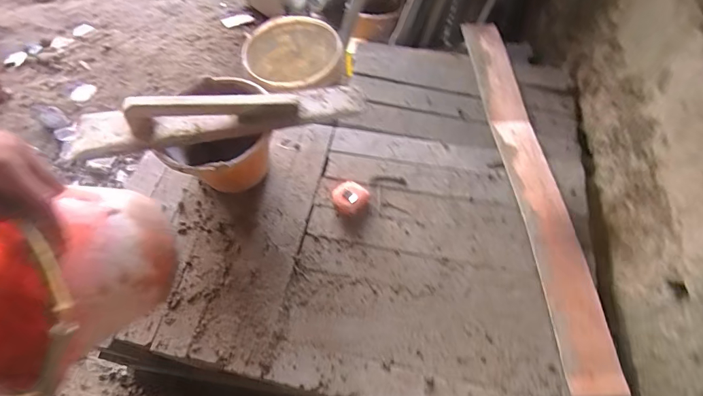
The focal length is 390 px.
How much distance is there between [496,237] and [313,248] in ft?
1.257

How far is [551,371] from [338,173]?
0.570m

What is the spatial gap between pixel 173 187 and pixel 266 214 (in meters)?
0.243

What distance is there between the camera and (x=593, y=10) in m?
1.024

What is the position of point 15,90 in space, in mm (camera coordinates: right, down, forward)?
(-1414, -454, 1631)

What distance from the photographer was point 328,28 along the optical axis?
1200mm

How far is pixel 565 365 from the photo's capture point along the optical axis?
0.682 metres

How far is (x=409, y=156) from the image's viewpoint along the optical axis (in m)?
0.914

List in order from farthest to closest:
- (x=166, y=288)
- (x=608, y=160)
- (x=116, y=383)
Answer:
(x=116, y=383)
(x=608, y=160)
(x=166, y=288)

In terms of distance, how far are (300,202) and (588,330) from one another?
60.9 centimetres

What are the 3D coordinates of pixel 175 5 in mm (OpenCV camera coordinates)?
(-895, -981, 1969)

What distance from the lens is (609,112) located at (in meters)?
0.861

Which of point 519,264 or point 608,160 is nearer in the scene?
point 519,264

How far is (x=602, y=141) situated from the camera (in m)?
0.874

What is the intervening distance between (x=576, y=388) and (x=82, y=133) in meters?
1.018

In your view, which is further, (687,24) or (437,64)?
(437,64)

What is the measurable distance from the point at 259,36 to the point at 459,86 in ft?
2.377

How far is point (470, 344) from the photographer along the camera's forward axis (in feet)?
2.322

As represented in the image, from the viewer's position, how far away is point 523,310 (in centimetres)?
72.5

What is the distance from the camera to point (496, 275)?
766 millimetres

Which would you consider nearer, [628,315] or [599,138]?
[628,315]

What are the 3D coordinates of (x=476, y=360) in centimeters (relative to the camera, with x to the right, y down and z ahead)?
(22.5, 29.1, 69.4)

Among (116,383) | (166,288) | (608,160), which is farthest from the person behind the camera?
(116,383)
